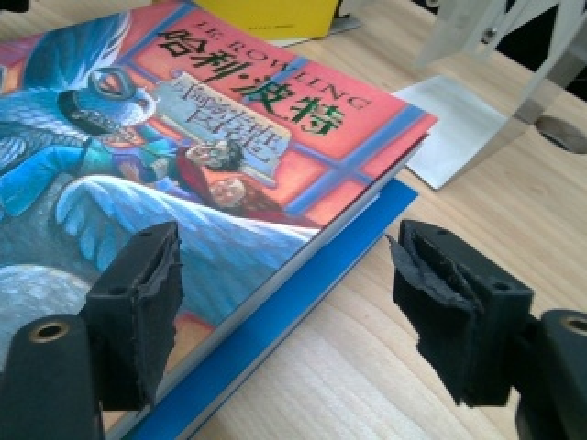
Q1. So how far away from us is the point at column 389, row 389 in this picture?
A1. 171 millimetres

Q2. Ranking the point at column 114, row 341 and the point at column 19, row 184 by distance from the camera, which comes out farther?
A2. the point at column 19, row 184

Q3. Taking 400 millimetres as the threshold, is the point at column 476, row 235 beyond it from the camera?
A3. nope

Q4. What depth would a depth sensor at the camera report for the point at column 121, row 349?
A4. 66 millimetres

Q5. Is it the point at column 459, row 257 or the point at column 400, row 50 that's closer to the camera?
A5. the point at column 459, row 257

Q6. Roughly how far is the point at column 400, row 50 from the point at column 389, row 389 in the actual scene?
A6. 314 millimetres

